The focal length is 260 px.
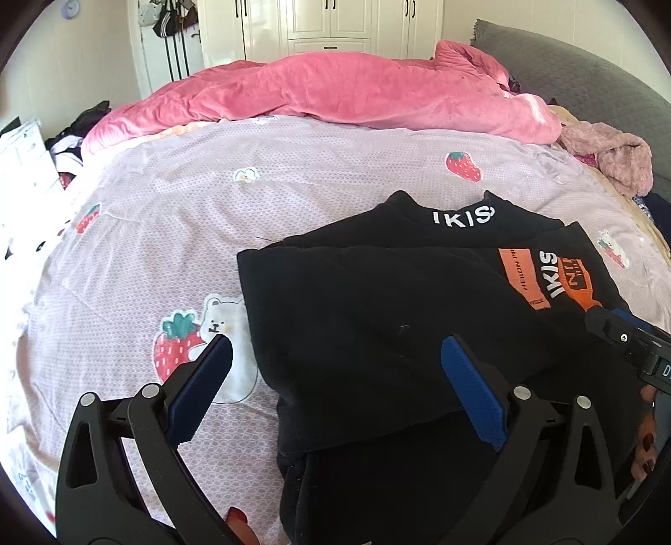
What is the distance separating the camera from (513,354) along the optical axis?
141 millimetres

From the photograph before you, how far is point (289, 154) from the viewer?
1.103 feet

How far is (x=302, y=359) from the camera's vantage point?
0.15 meters

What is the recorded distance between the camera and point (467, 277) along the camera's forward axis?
0.19 meters

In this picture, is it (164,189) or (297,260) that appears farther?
(164,189)

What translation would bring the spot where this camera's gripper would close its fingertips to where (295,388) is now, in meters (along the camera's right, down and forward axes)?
(-0.022, 0.033, 0.003)

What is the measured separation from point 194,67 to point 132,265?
3068 mm

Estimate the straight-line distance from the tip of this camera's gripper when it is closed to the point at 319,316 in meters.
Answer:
0.04

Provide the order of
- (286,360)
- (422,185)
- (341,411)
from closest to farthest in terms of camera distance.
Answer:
1. (341,411)
2. (286,360)
3. (422,185)

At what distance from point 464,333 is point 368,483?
0.11 metres

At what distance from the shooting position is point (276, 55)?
173.7cm

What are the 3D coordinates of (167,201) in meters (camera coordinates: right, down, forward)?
(-0.211, -0.084, 0.267)

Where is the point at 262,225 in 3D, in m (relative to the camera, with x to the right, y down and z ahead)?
(-0.072, -0.042, 0.248)

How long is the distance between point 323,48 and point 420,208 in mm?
2514

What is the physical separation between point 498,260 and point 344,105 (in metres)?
0.38

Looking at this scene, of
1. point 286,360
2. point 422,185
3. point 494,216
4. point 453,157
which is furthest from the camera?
point 453,157

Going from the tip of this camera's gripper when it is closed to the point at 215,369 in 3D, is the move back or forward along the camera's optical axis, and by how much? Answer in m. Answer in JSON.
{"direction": "back", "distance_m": 0.040}

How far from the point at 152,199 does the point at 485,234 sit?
0.40m

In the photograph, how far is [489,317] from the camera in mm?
164

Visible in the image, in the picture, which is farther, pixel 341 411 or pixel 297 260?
pixel 297 260

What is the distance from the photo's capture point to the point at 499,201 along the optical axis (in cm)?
26.8

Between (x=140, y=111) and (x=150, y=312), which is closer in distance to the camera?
(x=150, y=312)

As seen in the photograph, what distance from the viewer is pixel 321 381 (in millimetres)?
136

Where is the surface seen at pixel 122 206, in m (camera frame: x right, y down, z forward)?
(-0.301, -0.087, 0.266)

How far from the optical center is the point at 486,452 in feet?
0.36

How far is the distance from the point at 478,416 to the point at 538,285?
7.59 inches

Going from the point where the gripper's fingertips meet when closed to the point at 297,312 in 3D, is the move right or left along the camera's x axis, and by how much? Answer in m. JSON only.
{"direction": "left", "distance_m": 0.025}
